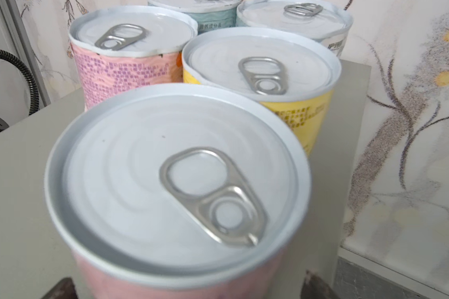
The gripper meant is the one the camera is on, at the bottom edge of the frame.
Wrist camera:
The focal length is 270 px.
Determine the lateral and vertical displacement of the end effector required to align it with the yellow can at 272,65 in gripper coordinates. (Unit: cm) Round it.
Go 4 cm right and 6 cm up.
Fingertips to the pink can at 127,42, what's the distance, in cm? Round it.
12 cm.
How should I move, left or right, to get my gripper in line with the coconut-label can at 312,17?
Going by the photo, right.
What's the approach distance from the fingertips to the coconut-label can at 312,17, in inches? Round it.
Roughly 5 in ahead of the tips.
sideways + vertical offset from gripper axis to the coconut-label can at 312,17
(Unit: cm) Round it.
Go 8 cm right and 8 cm up.
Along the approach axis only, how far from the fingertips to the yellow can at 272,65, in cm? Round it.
7 cm from the fingertips.
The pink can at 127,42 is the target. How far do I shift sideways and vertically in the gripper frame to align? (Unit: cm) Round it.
Move the gripper 3 cm left and 7 cm up.
